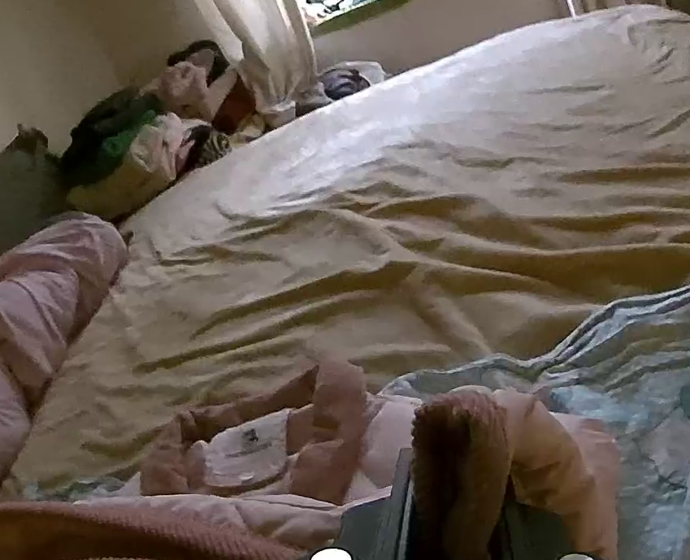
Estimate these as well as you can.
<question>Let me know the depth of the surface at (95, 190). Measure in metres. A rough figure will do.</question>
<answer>roughly 1.83 metres</answer>
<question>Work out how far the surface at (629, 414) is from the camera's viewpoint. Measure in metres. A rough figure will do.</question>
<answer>roughly 0.27 metres</answer>
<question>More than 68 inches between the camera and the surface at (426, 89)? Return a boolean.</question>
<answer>false</answer>
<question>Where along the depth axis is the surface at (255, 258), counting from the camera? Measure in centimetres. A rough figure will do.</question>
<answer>roughly 80 centimetres</answer>
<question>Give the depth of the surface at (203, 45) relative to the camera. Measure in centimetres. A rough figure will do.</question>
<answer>roughly 238 centimetres</answer>
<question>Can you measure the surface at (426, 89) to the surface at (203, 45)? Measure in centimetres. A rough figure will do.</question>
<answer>roughly 178 centimetres</answer>
